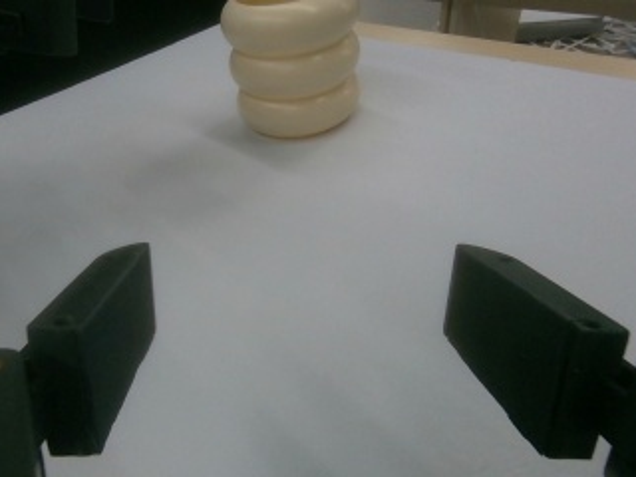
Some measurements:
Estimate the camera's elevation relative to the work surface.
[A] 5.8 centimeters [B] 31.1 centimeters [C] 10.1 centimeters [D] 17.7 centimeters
[D]
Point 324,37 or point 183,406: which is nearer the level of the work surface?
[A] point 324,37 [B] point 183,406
[B]
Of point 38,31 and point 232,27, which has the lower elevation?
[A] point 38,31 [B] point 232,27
[B]
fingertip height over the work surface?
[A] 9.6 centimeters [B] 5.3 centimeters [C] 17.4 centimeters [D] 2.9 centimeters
[A]
